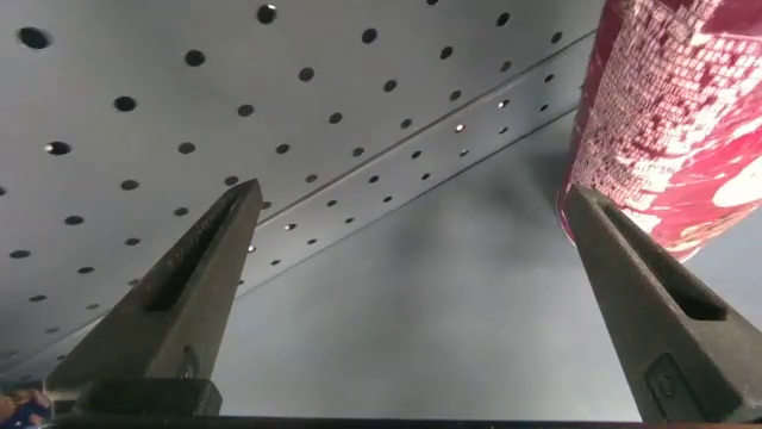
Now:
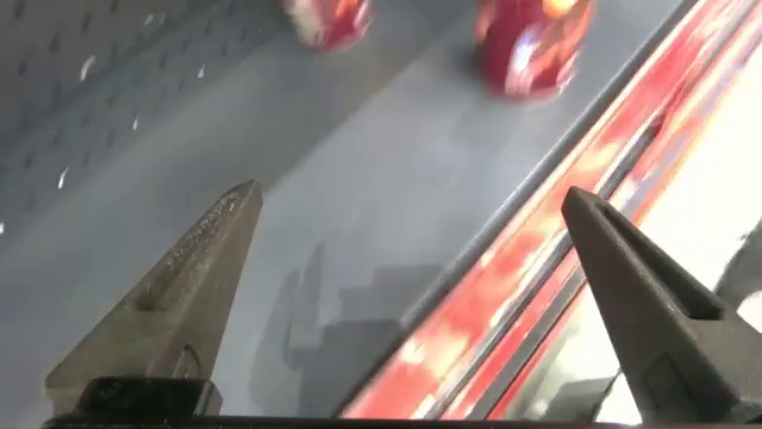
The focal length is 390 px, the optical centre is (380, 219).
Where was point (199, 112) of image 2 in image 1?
[391, 275]
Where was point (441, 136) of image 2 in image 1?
out of view
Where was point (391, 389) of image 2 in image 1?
out of view
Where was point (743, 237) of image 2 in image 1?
out of view
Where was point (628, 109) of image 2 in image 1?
out of view
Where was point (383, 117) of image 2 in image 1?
out of view
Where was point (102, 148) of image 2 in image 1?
[251, 286]
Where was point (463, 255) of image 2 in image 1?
out of view
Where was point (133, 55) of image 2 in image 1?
[319, 193]
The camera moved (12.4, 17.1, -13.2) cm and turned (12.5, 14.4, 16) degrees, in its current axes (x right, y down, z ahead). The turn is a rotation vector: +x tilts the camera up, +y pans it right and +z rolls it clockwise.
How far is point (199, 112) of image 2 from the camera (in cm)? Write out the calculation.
Match in image 1: (391, 275)
Lens distortion: small
Corrected for the turn = (391, 275) rotated by (-12.5, -14.4, -16) degrees = (319, 376)
Parallax in y = 376 − 112 = 264 px
Pixels from centre = 376 − 219 = 157 px
Depth = (focal length × move down − pixels from centre × move ahead) ÷ parallax = (390 × 17.1 − 157 × (-13.2)) ÷ 264 = (6669 − (-2072.4)) ÷ 264 = 8741.4 ÷ 264 = 33.1 cm
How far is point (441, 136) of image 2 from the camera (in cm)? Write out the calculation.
Match in image 1: out of view, so can't triangulate
Estimated depth ≈ 27.4 cm
